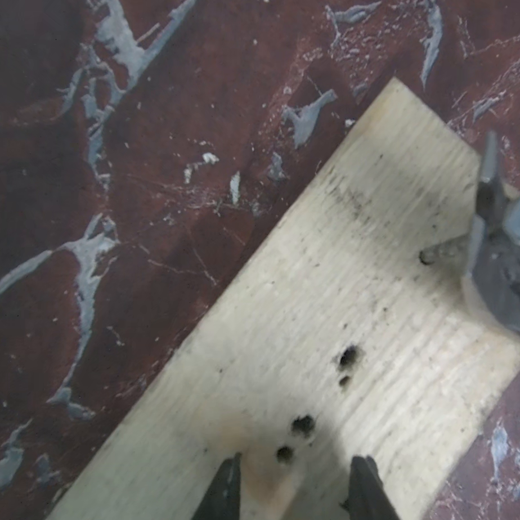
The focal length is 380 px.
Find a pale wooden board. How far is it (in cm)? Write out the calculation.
Location: (334, 284)
Opposite edges: (190, 334), (420, 515)
Span in the image = √((420 - 190)² + (515 - 334)²) = 293 px
True span ≈ 7.8 cm
Depth = focal length · true span / span in the image = 380 · 7.8 / 293 = 10.1 cm
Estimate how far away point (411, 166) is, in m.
0.112
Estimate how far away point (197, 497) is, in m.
0.097
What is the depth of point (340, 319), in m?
0.105
